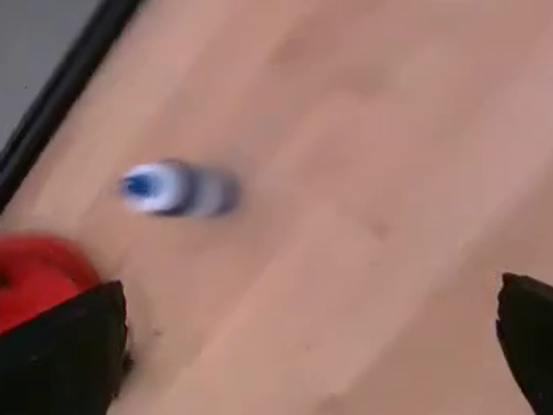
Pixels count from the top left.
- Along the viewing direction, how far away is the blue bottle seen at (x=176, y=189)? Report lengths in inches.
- 12.2 inches
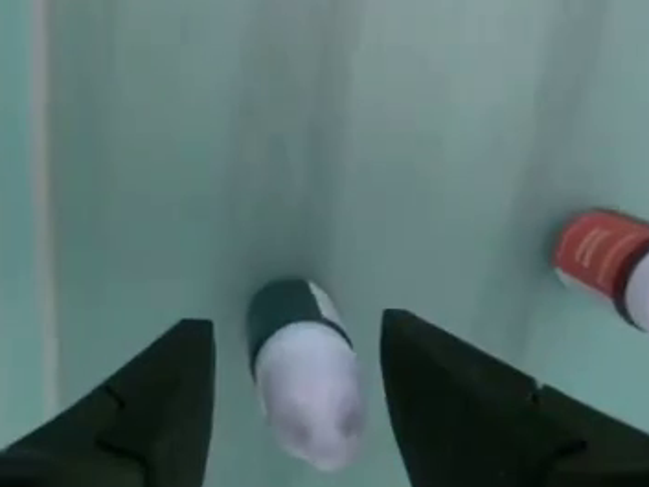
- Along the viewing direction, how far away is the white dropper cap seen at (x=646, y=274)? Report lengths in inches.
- 4.2 inches
